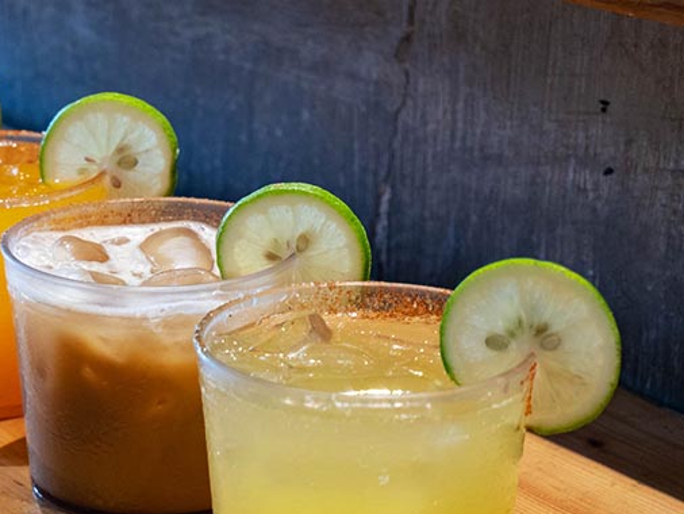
The ice cube near (181, 277) and the clear glass tumbler near (354, 472) sit about 111 millimeters from each other.
Measured from the camera, the clear glass tumbler near (354, 472) is 626 millimeters away.
Relative to the camera, the ice cube near (181, 277) sits at a depth of 709 millimeters.
